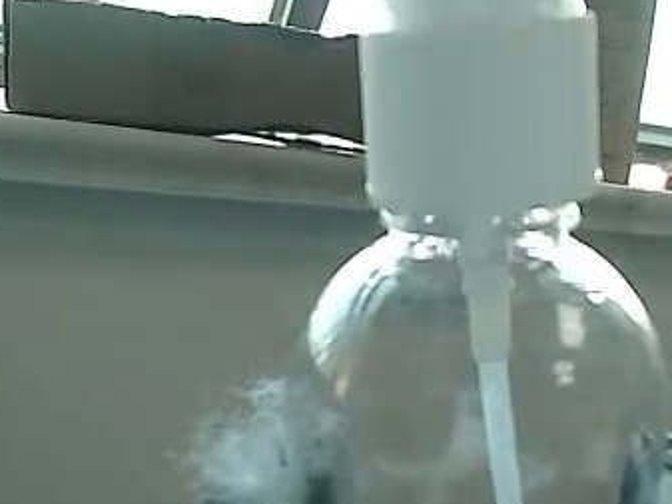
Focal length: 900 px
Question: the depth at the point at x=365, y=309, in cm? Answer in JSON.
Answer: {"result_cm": 10.0}

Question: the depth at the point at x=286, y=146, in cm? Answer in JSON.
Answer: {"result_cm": 45.7}

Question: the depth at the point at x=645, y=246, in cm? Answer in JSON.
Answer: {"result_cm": 58.3}

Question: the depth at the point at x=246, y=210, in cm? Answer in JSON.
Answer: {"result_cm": 47.8}

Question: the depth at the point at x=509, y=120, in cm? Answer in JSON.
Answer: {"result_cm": 9.3}

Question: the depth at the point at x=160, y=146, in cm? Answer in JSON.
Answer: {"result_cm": 43.3}

